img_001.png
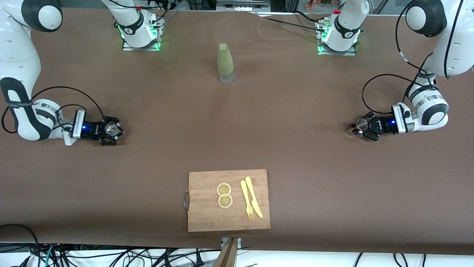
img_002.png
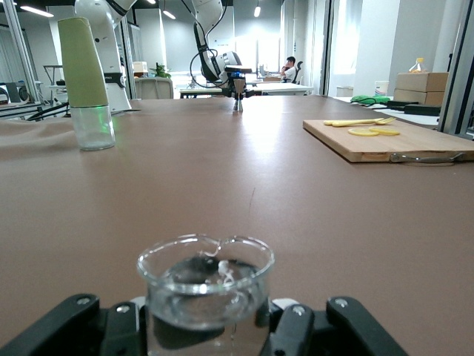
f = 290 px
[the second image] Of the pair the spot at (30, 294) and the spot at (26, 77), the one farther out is the spot at (26, 77).
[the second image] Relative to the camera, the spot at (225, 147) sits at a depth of 55.4 centimetres.
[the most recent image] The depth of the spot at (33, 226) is 27.1 centimetres.
